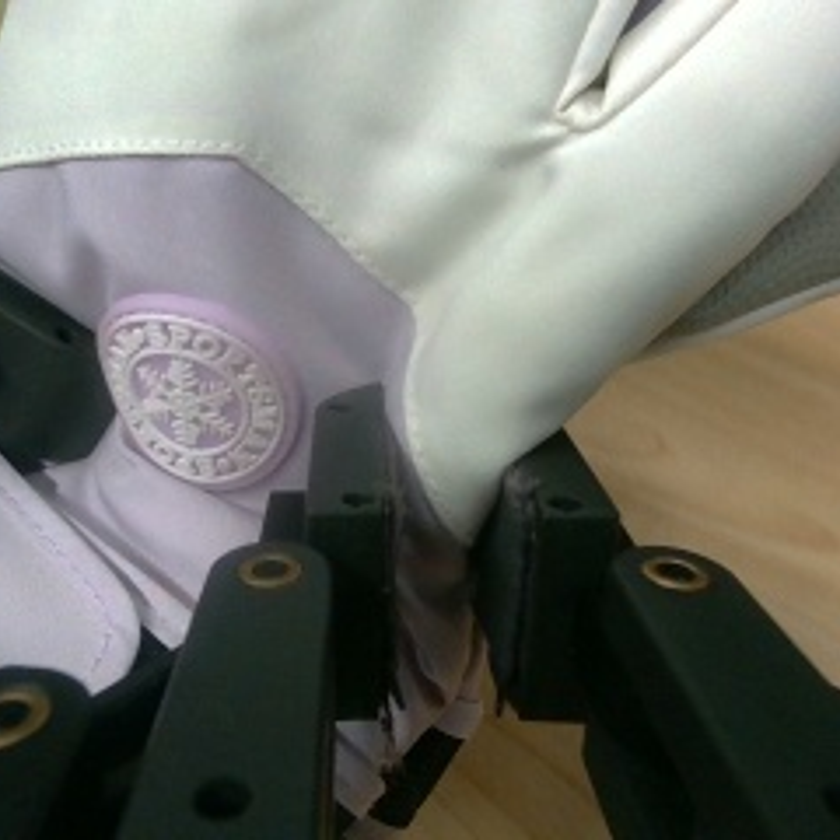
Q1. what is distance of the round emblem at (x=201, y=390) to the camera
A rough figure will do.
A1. Approximately 9 centimetres.

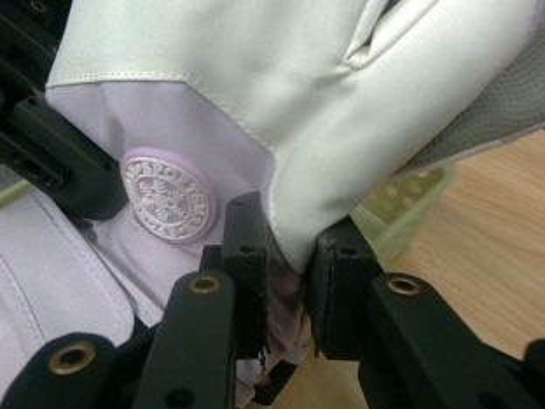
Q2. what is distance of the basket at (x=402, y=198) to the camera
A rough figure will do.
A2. Approximately 27 centimetres.

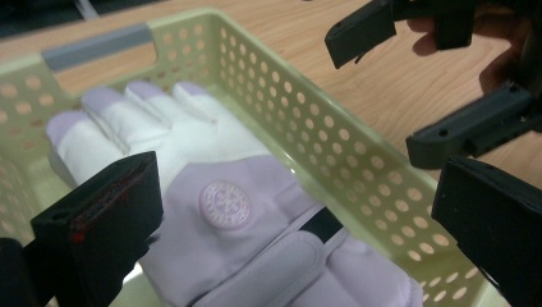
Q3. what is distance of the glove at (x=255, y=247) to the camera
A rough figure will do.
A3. Approximately 14 centimetres.

